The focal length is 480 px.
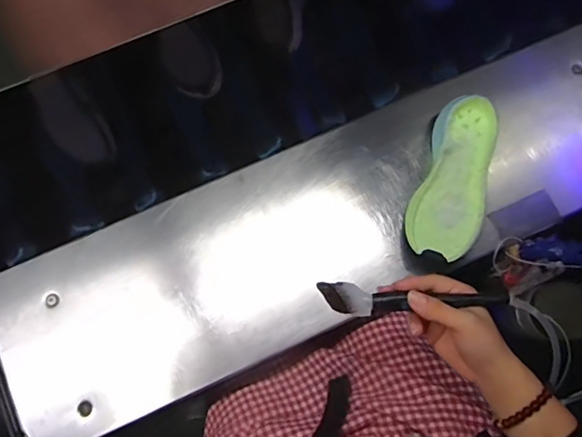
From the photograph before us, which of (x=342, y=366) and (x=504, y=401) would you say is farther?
(x=342, y=366)

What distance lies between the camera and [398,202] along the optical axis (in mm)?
628

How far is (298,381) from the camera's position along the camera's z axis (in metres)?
0.639

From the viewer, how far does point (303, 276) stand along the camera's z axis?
59.7cm

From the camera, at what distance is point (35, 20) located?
0.646m

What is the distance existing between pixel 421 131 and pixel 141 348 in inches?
18.28

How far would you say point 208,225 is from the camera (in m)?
0.624

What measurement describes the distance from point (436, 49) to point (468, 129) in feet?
0.614

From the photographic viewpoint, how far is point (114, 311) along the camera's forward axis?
598mm

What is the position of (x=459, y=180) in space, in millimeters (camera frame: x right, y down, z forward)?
(215, -48, 610)

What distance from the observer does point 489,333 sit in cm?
42.1

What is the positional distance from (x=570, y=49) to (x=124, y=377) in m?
0.747

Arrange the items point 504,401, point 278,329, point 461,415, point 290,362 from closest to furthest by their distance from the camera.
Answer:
point 504,401 → point 461,415 → point 278,329 → point 290,362

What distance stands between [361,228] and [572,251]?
0.235m

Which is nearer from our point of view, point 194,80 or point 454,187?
point 454,187

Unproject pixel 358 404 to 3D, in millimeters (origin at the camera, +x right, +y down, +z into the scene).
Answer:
(80, 221, 567)

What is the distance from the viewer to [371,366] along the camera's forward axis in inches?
23.57

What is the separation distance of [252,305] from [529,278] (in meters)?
0.387

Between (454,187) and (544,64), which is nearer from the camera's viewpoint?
(454,187)

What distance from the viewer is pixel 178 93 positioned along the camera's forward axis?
2.263ft

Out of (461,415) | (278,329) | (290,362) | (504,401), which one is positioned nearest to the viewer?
(504,401)

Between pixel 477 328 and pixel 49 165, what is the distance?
607 mm

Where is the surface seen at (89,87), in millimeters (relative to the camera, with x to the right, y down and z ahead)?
(-288, -186, 679)
